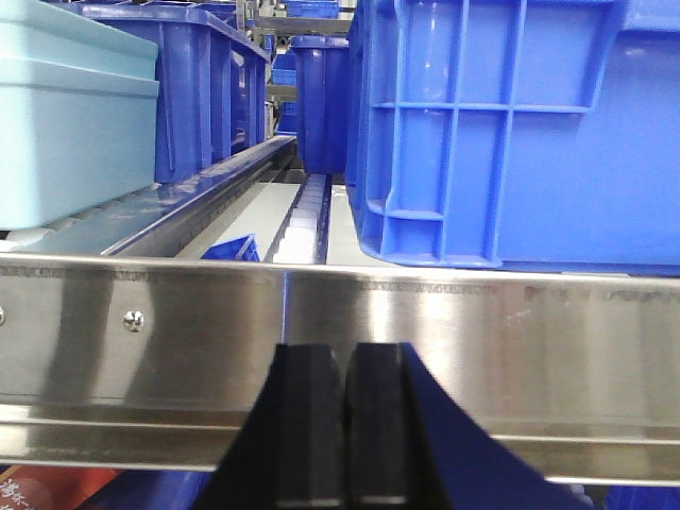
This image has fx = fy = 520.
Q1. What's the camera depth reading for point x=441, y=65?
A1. Approximately 10 inches

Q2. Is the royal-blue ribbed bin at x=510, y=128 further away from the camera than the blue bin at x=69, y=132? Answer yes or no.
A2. No

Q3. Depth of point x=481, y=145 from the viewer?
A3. Approximately 11 inches

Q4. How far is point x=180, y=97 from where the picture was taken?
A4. Approximately 20 inches

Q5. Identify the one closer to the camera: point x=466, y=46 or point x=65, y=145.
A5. Point x=466, y=46

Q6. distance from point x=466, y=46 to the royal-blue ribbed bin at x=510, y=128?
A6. Approximately 2 inches

